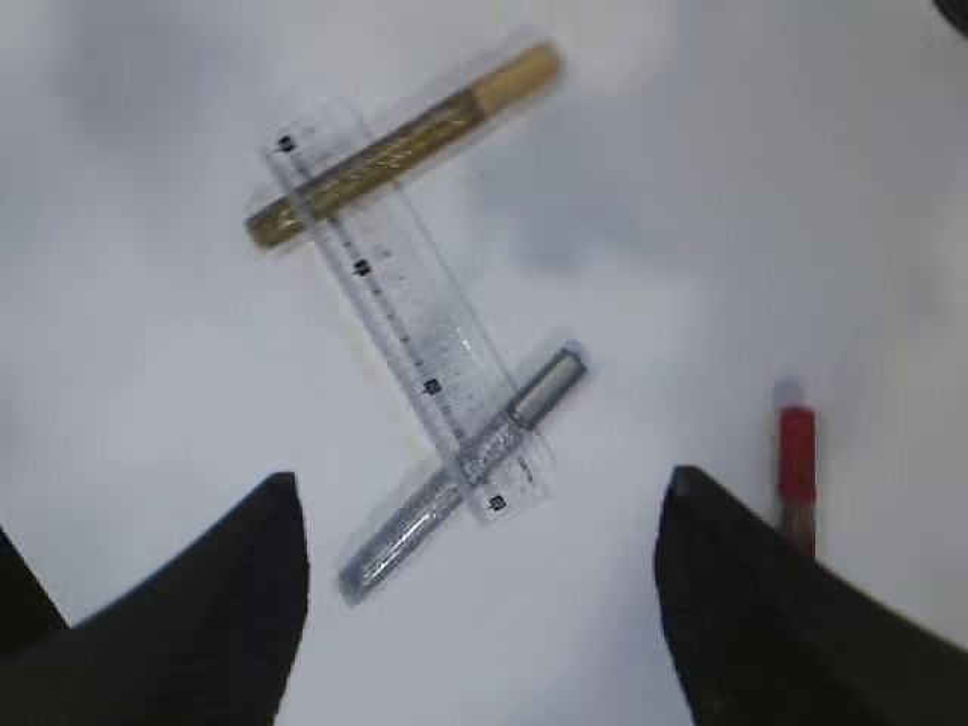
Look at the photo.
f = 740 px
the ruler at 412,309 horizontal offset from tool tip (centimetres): left 2.3
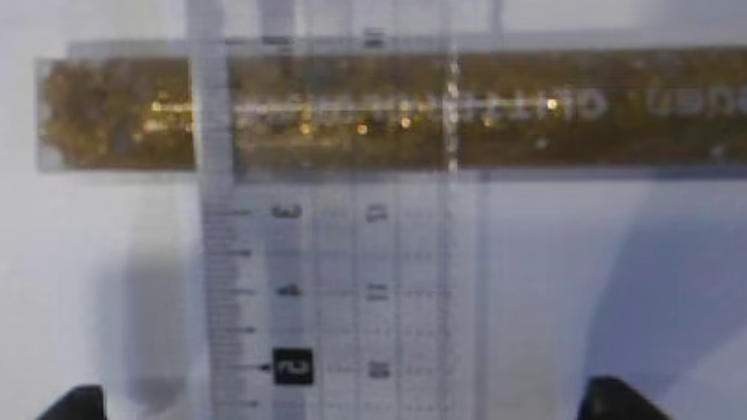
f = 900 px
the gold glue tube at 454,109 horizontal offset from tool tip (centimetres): right 1.4
